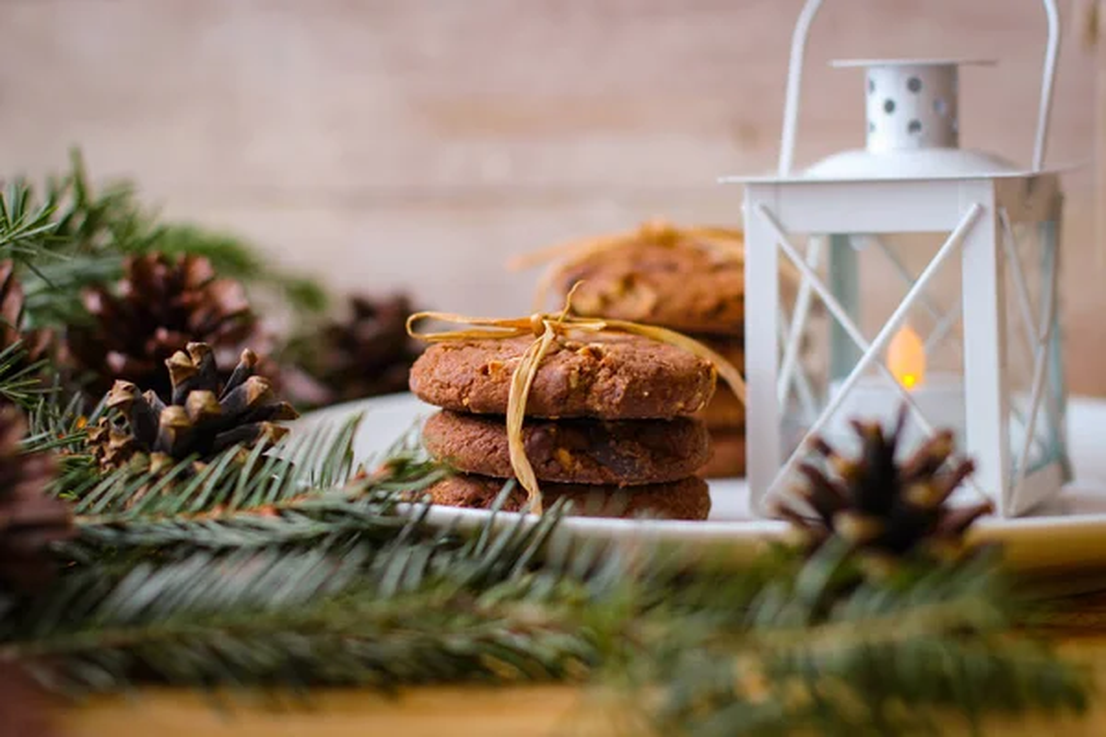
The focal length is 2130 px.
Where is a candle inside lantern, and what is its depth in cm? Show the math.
Pixel: (889, 397)
Edges: (830, 421), (963, 382)
Span in the image = sqrt((963 - 830)^2 + (421 - 382)^2) = 139 px
Actual span ≈ 3.7 cm
Depth = focal length * actual span / span in the image = 2130 * 3.7 / 139 = 56.7 cm
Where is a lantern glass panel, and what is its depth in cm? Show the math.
Pixel: (902, 352)
Edges: (852, 450), (904, 234)
Span in the image = sqrt((904 - 852)^2 + (450 - 234)^2) = 222 px
Actual span ≈ 6.2 cm
Depth = focal length * actual span / span in the image = 2130 * 6.2 / 222 = 59.5 cm
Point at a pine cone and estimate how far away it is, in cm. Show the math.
Pixel: (885, 496)
Edges: (778, 509), (988, 503)
Span in the image = sqrt((988 - 778)^2 + (509 - 503)^2) = 210 px
Actual span ≈ 4.1 cm
Depth = focal length * actual span / span in the image = 2130 * 4.1 / 210 = 41.6 cm
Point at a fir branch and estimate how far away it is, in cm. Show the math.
Pixel: (220, 479)
Edges: (76, 509), (349, 454)
Span in the image = sqrt((349 - 76)^2 + (509 - 454)^2) = 278 px
Actual span ≈ 5.8 cm
Depth = focal length * actual span / span in the image = 2130 * 5.8 / 278 = 44.4 cm
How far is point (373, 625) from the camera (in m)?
0.400
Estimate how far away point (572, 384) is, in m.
0.494
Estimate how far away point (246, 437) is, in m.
0.458
